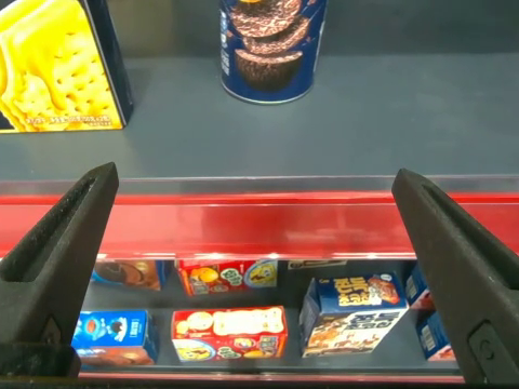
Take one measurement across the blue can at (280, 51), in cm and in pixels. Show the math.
Physical size ≈ 5.7 cm
Edges: (221, 51), (318, 51)
Apparent size = 318 - 221 = 97 px
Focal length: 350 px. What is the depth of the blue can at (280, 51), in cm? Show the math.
Distance = focal length * physical size / apparent size = 350 * 5.7 / 97 = 20.6 cm
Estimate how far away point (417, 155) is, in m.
0.198
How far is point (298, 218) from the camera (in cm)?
19.0
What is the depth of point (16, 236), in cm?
20.0
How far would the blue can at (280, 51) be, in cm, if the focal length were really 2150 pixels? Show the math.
Distance = focal length * physical size / apparent size = 2150 * 5.7 / 97 = 126.3 cm
